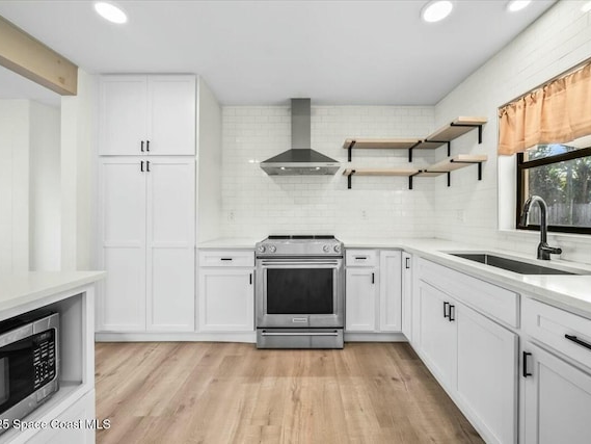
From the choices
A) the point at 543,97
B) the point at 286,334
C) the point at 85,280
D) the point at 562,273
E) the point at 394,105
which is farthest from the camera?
the point at 394,105

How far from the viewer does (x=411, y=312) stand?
2693mm

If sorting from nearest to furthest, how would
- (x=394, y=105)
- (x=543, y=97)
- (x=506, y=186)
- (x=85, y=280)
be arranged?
(x=85, y=280), (x=543, y=97), (x=506, y=186), (x=394, y=105)

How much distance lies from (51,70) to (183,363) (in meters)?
2.64

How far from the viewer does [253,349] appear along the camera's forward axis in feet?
9.48

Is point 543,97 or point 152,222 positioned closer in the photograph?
point 543,97

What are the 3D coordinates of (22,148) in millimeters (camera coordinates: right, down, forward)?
(-3148, -850, 3696)

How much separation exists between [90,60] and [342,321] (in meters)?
3.19

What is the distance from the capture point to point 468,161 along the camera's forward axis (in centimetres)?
260

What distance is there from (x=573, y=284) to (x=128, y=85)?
11.6 feet

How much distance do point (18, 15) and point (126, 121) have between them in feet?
3.25

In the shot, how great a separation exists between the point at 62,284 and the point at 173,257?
1.95 metres

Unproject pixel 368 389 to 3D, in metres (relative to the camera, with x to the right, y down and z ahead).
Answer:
(0.51, 1.17, 2.18)

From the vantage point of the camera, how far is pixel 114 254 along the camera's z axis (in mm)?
2991

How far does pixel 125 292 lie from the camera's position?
299 cm

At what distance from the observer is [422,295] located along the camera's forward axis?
245 cm

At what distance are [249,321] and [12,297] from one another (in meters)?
2.24

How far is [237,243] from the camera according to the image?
308 centimetres

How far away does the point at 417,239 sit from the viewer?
3.50m

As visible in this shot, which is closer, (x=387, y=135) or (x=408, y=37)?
(x=408, y=37)

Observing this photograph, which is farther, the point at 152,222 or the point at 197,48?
the point at 152,222

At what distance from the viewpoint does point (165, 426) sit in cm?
183

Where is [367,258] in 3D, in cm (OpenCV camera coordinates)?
(68, 34, 296)
